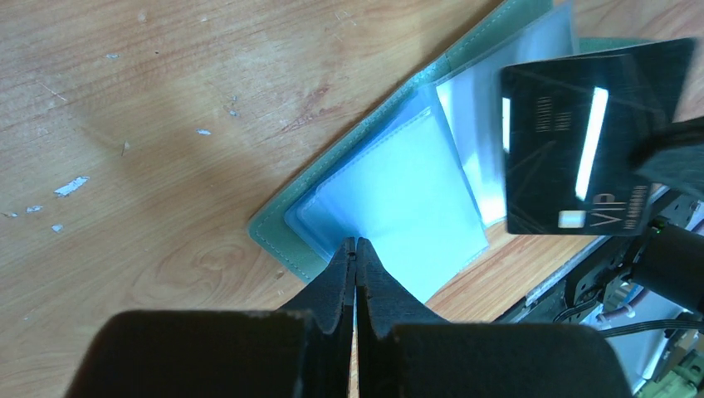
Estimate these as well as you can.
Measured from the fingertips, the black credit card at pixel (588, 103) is 101mm away.
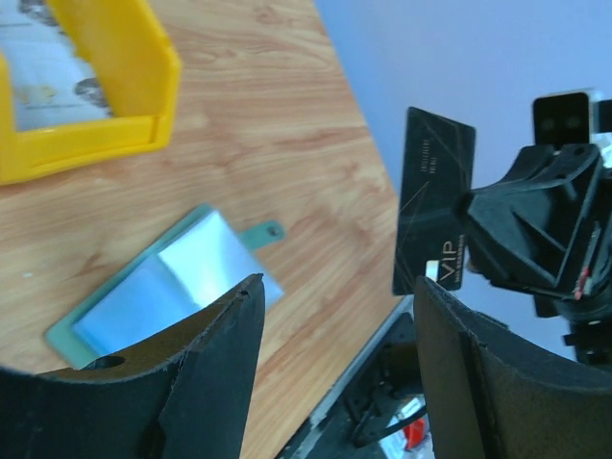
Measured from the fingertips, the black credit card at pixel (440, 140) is 92mm away.
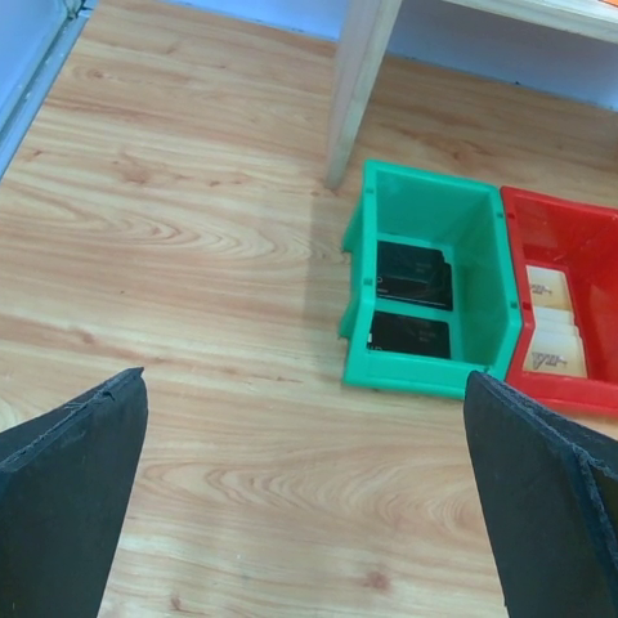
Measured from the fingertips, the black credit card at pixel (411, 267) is 372mm away.
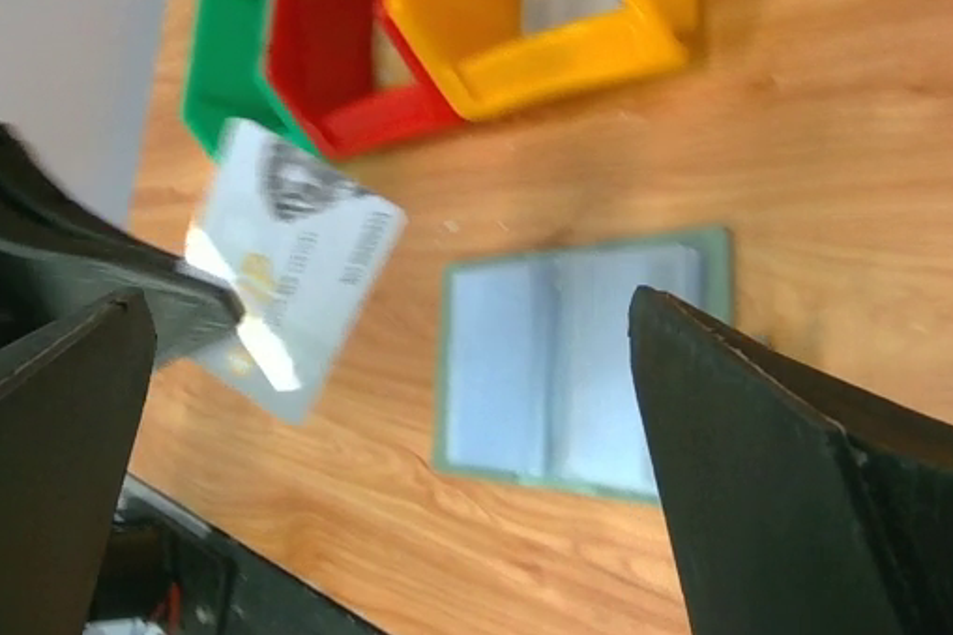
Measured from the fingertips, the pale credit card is 78mm away.
